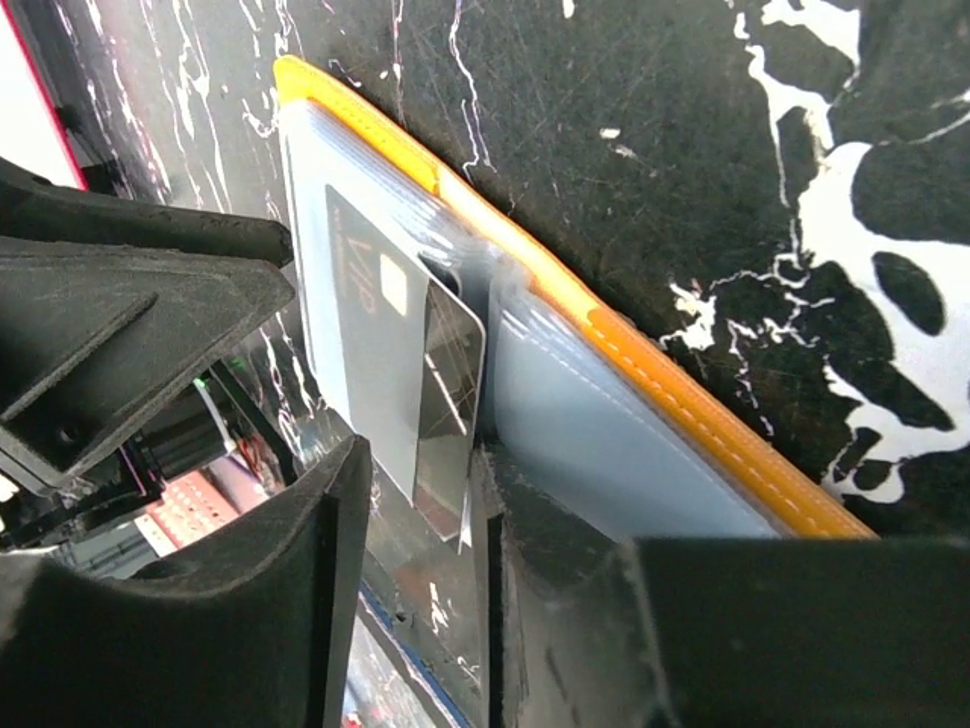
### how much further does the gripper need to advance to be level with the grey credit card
17 mm

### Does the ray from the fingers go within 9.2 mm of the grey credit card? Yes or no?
no

